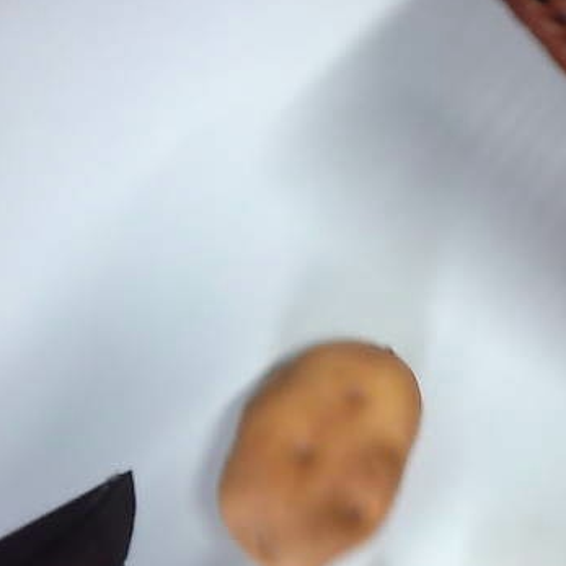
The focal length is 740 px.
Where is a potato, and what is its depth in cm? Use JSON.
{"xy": [322, 455], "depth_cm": 25.9}
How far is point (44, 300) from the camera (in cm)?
33.5
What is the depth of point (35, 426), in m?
0.315
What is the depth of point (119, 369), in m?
0.327
